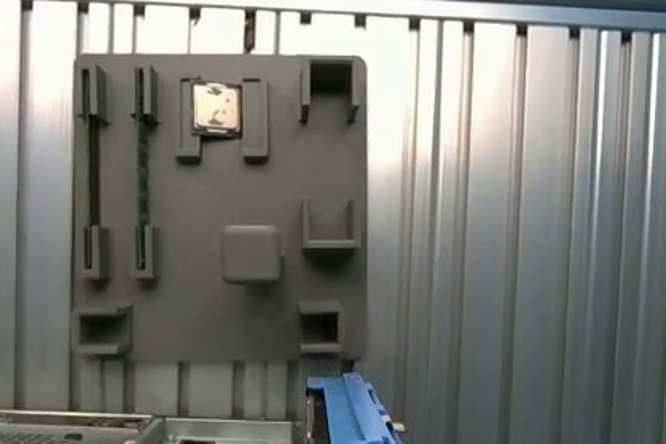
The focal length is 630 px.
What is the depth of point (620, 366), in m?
0.471
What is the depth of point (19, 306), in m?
0.454
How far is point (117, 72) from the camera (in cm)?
44.0
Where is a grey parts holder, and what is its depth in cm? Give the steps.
Position in the image: (220, 164)
Edges: (220, 56), (220, 360)
Apparent size = 360 − 56 = 304 px
Actual size ≈ 21.5 cm
Depth = focal length × actual size / apparent size = 630 × 21.5 / 304 = 44.6 cm
